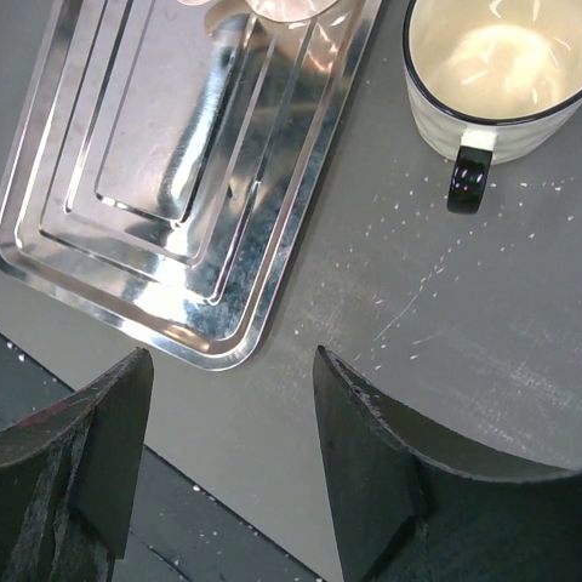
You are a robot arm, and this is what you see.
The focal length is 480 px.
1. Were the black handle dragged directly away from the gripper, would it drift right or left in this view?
right
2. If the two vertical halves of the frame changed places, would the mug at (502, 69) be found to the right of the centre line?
no
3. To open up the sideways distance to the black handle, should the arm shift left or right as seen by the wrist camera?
left
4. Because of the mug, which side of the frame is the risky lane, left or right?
right
